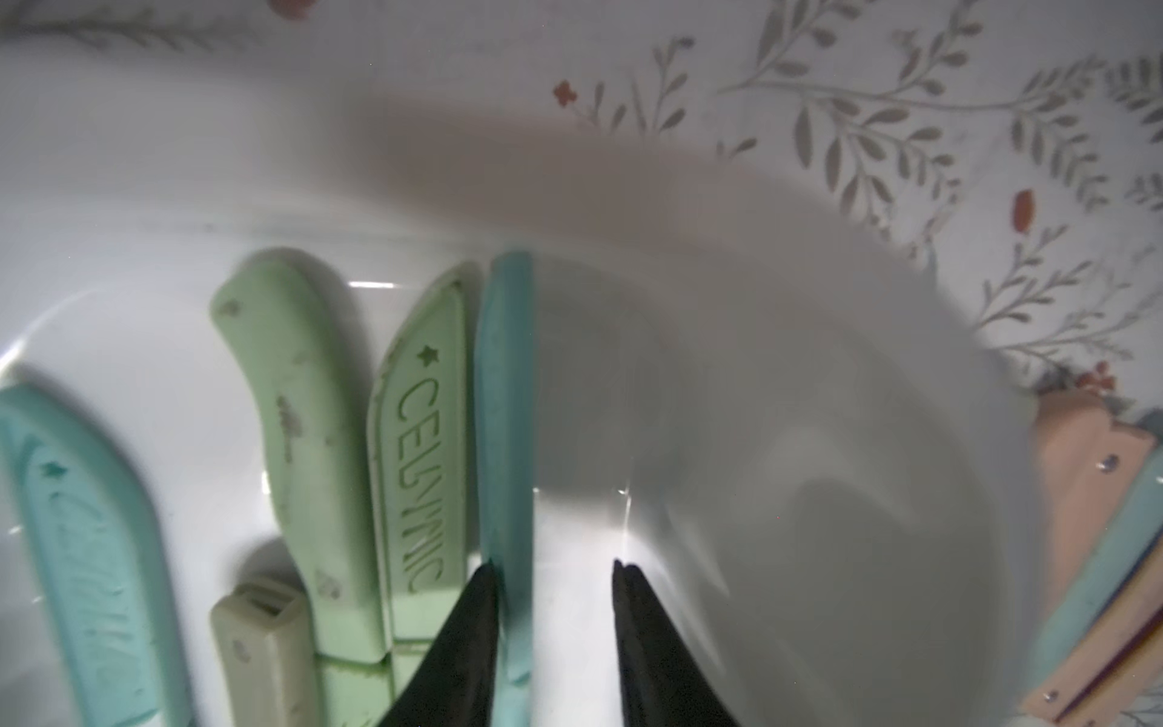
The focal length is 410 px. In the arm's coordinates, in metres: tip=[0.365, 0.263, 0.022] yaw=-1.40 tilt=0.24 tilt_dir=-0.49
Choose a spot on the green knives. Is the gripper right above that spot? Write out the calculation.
Green knives: pixel (296, 409)
Spot straight below the gripper: (560, 557)
Gap right in the image ≈ -0.051 m
Gap up in the image ≈ 0.045 m
Image right, in the arm's axes = (cos(yaw), sin(yaw)) = (cos(-1.40), sin(-1.40)) = (0.170, -0.985)
Image up, in the arm's axes = (-sin(yaw), cos(yaw)) = (0.985, 0.170)
Move = gap right · image right + gap up · image up = -0.051 · (0.170, -0.985) + 0.045 · (0.985, 0.170) = (0.036, 0.058) m
New position = tip + move = (0.365, 0.263) + (0.036, 0.058) = (0.401, 0.321) m
Distance to move = √(0.036² + 0.058²) = 0.068 m
Lined up (within 0.02 m)? 0.068 ≥ 0.02, so no
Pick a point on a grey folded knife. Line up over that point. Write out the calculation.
Grey folded knife: pixel (263, 647)
Spot straight below the gripper: (560, 557)
Gap right in the image ≈ -0.066 m
Gap up in the image ≈ -0.006 m
Image right, in the arm's axes = (cos(yaw), sin(yaw)) = (cos(-1.40), sin(-1.40)) = (0.170, -0.985)
Image up, in the arm's axes = (-sin(yaw), cos(yaw)) = (0.985, 0.170)
Move = gap right · image right + gap up · image up = -0.066 · (0.170, -0.985) + (-0.006) · (0.985, 0.170) = (-0.017, 0.064) m
New position = tip + move = (0.365, 0.263) + (-0.017, 0.064) = (0.348, 0.327) m
Distance to move = √((-0.017)² + 0.064²) = 0.066 m
Lined up before the move (within 0.02 m)? 0.066 ≥ 0.02, so no
